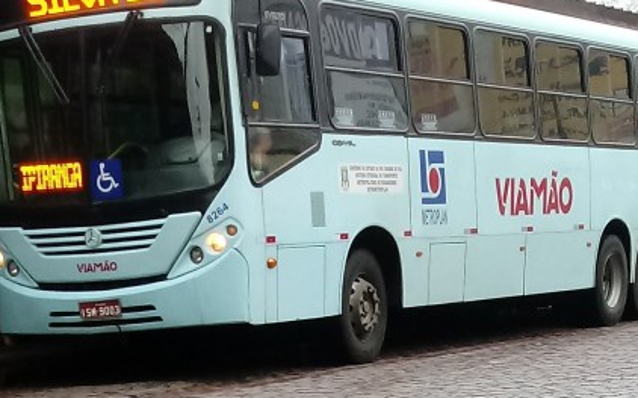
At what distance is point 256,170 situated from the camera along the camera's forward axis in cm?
1237

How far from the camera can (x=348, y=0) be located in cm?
1379

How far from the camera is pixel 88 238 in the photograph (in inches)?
489

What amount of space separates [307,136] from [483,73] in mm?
3207

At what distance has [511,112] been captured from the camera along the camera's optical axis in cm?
1607

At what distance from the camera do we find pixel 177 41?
485 inches

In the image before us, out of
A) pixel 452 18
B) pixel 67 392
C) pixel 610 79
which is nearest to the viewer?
pixel 67 392

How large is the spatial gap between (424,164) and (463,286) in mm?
1403

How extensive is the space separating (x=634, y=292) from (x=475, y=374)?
6636 millimetres

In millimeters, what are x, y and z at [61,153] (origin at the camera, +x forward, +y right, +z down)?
(12647, -2065, -364)

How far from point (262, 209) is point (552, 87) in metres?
5.57

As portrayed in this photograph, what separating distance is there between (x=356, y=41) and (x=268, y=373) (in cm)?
300

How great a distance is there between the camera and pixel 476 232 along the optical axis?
1537 cm

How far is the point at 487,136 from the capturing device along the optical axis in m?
15.6

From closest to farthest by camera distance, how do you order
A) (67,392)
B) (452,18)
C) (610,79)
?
(67,392) → (452,18) → (610,79)

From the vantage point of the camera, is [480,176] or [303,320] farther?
[480,176]

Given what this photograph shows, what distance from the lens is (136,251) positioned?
40.4ft

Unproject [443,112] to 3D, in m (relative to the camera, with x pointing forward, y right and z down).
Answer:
(14.88, 1.18, -0.82)

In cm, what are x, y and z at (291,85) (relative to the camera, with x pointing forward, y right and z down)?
(1295, -23, -93)

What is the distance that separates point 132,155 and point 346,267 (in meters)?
2.24

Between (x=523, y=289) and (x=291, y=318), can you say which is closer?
(x=291, y=318)

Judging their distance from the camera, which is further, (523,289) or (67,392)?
(523,289)

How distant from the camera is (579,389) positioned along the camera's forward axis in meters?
11.6
